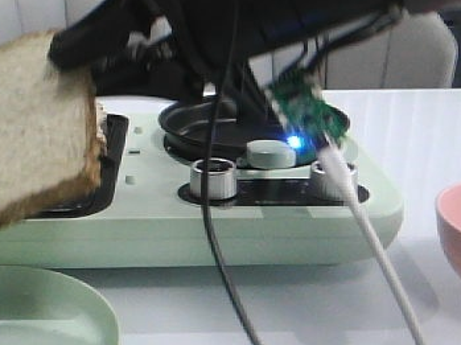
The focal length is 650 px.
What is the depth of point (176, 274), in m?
0.480
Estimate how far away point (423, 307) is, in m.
0.437
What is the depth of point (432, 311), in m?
0.432
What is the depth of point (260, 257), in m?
0.434
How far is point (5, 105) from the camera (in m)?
0.377
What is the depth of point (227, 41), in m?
0.309
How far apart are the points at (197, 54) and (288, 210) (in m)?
0.153
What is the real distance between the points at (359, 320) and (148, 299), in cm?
14.2
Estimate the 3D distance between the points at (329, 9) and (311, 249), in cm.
18.1
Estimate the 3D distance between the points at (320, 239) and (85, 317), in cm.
16.0
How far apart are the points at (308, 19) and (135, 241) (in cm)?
19.2
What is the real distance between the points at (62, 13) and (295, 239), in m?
1.544
